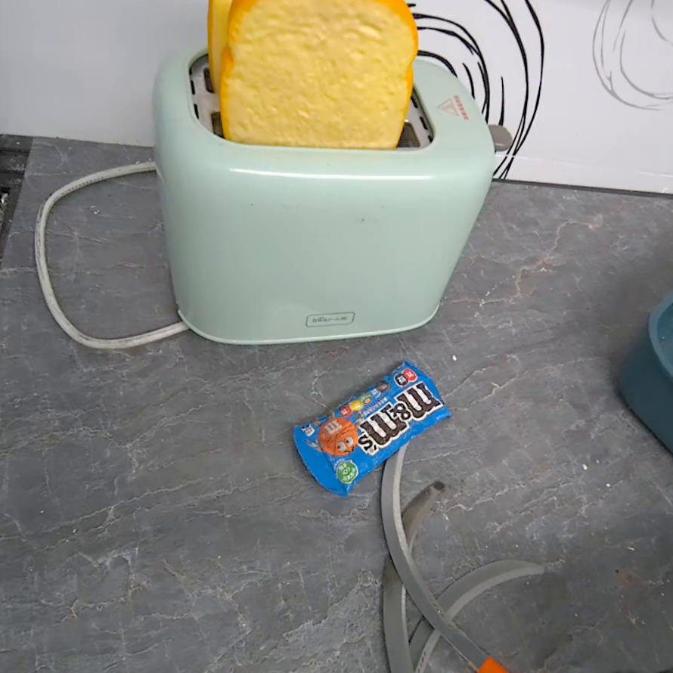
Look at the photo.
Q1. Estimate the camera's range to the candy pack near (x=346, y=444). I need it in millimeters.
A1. Roughly 382 mm.

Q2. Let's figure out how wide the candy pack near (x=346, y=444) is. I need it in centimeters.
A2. Roughly 5 cm.

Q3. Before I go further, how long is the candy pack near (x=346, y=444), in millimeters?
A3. Roughly 124 mm.

